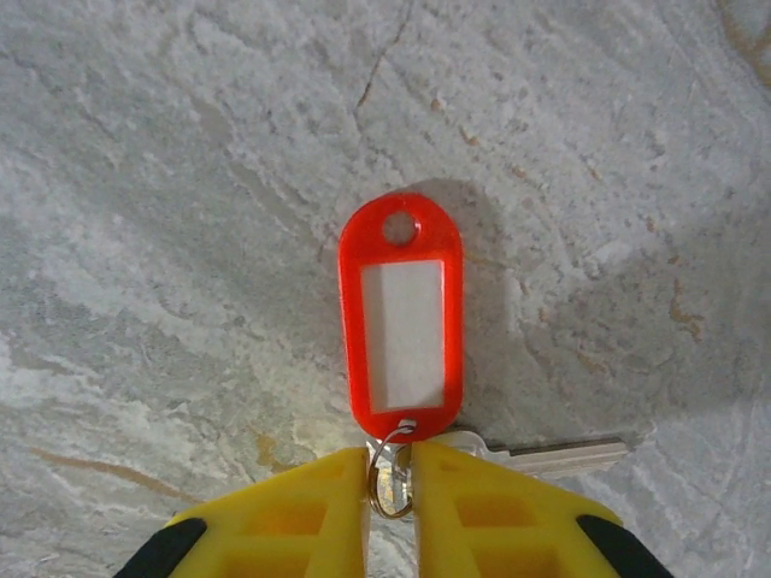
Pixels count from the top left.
The red oblong plastic tag measures 2.2 cm across.
The red oblong plastic tag is at a depth of 8.5 cm.
